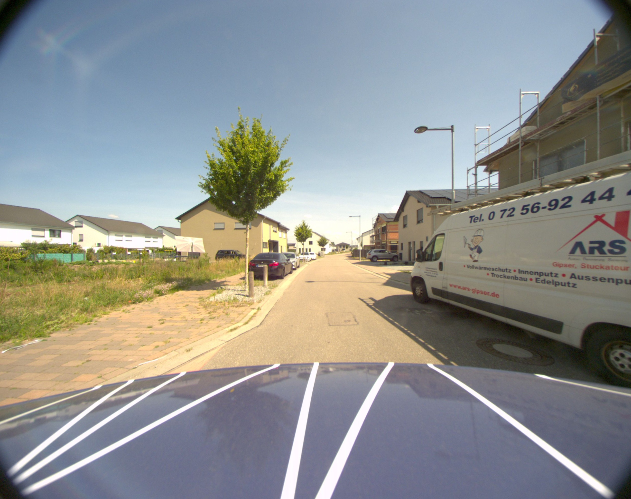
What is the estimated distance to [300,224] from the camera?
32099 millimetres

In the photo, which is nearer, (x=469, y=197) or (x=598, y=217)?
(x=598, y=217)

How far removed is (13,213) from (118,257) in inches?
668

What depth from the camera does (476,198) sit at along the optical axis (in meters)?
11.7

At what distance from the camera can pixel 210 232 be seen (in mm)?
30367

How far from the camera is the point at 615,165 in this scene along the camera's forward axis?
6312 mm

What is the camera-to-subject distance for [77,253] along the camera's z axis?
102 ft

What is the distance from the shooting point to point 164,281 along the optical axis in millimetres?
9480

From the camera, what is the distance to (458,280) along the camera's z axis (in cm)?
468

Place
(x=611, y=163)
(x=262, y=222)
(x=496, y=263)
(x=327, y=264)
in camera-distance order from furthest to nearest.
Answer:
(x=262, y=222) > (x=327, y=264) > (x=611, y=163) > (x=496, y=263)

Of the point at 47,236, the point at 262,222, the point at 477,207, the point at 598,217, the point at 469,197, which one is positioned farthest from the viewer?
the point at 47,236

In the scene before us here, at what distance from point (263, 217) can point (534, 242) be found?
29.5m

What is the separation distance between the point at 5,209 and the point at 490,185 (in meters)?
61.1

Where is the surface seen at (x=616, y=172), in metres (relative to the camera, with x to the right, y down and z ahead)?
(3.34, -0.88, 2.47)

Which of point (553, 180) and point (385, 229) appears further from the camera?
point (385, 229)

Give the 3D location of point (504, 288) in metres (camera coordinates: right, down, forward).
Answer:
(3.09, 0.59, 3.64)

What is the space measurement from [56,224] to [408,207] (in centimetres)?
5449

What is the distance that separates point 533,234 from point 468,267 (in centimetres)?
132

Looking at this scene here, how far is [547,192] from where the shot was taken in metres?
3.17

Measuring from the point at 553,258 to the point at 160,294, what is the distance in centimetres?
950

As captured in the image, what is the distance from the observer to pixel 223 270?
14041 millimetres

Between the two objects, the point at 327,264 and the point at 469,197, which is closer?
the point at 469,197

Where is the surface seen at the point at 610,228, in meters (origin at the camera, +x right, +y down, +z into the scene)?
(3.24, -0.26, 2.44)
